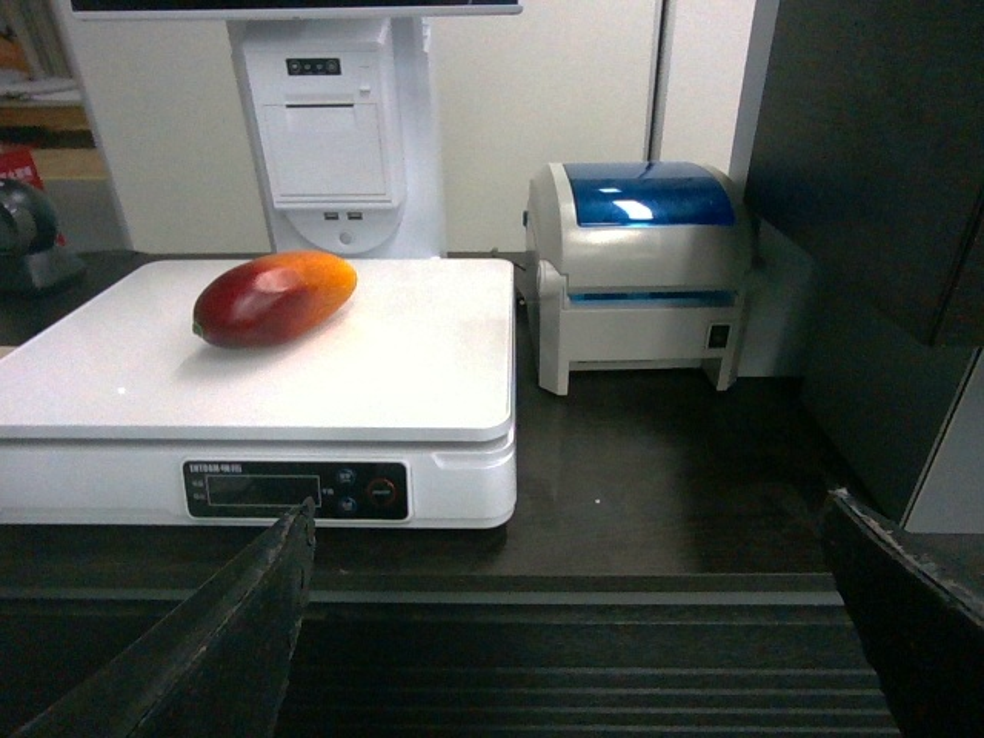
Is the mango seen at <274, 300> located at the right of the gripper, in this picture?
No.
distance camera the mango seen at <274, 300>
About 15.9 in.
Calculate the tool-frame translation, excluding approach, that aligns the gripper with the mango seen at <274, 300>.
6.3 in to the left, 3.4 in down.
